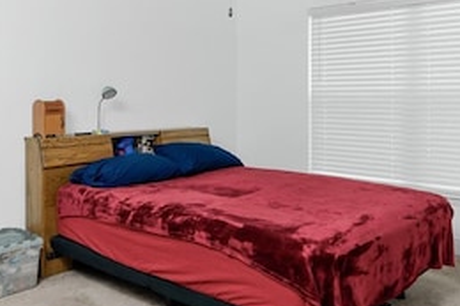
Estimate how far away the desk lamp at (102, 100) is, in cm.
392.4
